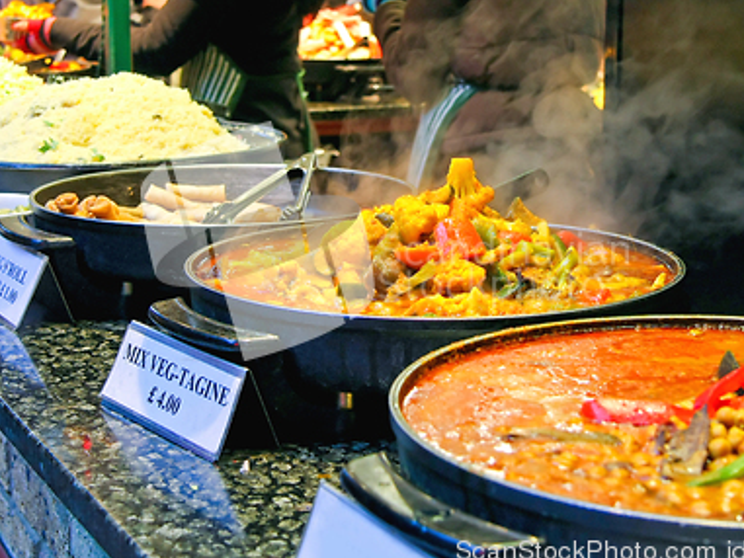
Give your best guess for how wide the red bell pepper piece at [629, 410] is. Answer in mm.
16 mm or so.
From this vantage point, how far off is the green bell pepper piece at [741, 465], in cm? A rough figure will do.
It's about 87 cm away.
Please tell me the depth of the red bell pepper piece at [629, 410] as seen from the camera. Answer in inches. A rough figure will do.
I'd say 38 in.
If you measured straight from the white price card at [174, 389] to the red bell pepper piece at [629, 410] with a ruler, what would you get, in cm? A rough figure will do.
About 44 cm, straight-line.
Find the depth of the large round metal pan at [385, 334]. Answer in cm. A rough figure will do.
Looks like 112 cm.
